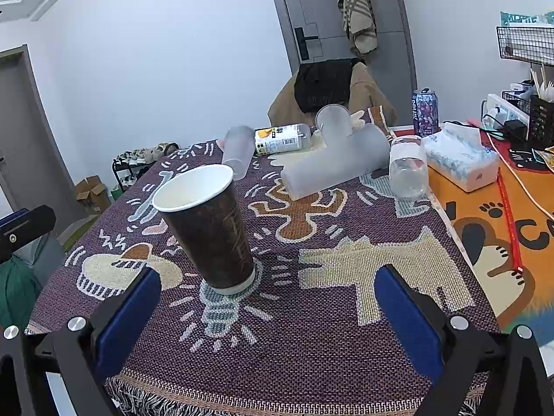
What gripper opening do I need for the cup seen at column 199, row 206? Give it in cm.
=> I'd estimate 7.0 centimeters.
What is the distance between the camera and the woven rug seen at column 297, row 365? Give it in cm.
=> Approximately 20.5 centimeters.
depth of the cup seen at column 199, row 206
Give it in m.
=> Its depth is about 0.232 meters.
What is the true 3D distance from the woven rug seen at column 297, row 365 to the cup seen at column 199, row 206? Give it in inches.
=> Around 6.7 inches, point to point.
